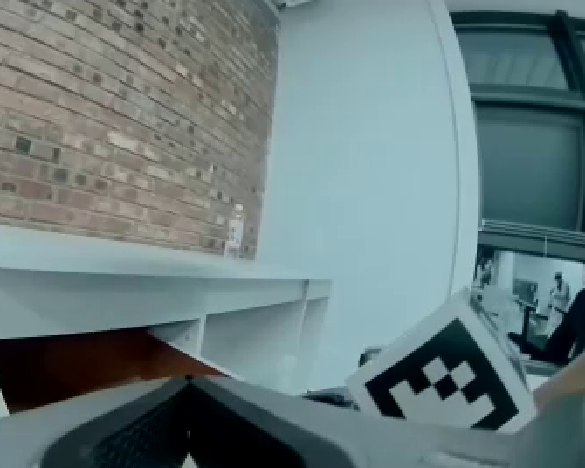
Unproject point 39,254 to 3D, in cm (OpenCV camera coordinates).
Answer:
(-16.9, 1.2, 12.4)

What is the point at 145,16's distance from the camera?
756mm

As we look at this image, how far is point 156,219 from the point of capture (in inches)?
35.61

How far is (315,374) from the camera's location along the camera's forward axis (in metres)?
1.37

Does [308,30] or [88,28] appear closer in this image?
[88,28]

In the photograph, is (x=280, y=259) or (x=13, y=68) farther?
(x=280, y=259)

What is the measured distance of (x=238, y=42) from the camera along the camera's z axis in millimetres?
1321

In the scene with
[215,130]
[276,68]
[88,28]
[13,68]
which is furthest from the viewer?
[276,68]

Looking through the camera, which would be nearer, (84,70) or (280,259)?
(84,70)

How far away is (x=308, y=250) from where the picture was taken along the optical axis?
1.51 m

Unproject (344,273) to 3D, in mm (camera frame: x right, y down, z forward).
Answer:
(272, 198, 1415)

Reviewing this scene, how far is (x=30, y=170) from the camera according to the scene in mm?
462

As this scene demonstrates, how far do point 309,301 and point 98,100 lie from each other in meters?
1.06

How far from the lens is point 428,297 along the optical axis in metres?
1.26

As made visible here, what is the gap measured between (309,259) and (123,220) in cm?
100.2

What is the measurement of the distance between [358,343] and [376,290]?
0.891ft

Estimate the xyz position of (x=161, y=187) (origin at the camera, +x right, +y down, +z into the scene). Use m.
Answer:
(-0.487, -0.187, 0.916)

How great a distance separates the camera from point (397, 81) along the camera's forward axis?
144.7 cm

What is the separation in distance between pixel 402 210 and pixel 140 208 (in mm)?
1200

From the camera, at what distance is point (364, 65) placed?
152.8 centimetres

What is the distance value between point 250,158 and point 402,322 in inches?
45.51

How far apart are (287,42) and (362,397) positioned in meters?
2.18

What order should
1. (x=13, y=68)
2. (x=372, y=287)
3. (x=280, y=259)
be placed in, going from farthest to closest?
(x=280, y=259) → (x=372, y=287) → (x=13, y=68)
